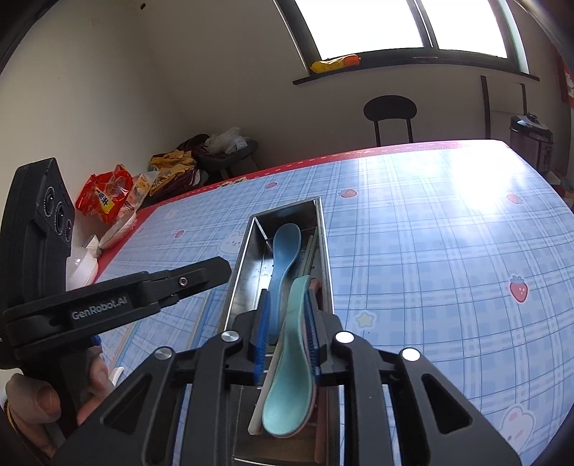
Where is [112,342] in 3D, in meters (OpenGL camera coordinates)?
(-0.289, -0.174, -0.252)

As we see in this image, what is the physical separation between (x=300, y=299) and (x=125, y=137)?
121.3 cm

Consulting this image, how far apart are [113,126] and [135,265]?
885mm

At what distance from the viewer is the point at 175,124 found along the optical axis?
113.2 centimetres

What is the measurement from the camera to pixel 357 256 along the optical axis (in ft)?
0.752

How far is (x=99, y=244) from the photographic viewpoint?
611 mm

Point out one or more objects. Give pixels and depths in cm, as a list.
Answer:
- steel utensil tray [322, 229]: 21.7 cm
- blue spoon [283, 251]: 25.5 cm
- teal spoon [291, 387]: 12.6 cm

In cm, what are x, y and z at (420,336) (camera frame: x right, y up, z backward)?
(10.7, -7.8, -13.8)

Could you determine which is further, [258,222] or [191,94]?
[191,94]

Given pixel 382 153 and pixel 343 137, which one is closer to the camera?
pixel 382 153

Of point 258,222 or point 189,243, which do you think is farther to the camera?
point 189,243

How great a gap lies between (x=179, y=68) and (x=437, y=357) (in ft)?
5.310

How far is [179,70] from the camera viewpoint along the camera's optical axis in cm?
95.6

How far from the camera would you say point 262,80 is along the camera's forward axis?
956mm

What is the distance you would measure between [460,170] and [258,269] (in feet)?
1.152

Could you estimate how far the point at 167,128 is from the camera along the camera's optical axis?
1.082 meters

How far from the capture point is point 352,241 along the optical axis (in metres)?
0.248

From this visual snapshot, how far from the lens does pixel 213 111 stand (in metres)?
1.126
